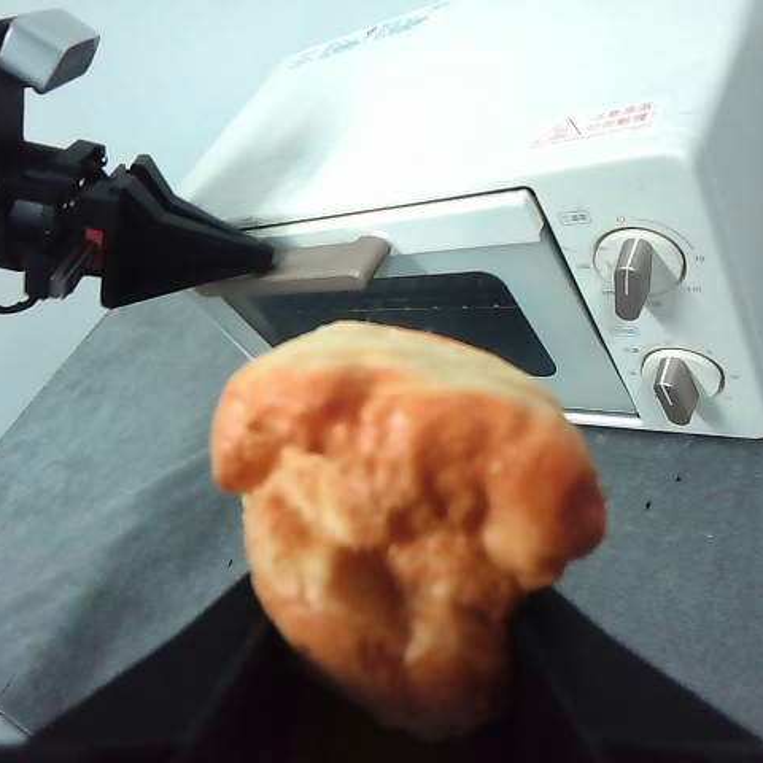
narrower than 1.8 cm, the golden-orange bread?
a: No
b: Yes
a
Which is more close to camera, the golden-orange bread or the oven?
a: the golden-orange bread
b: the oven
a
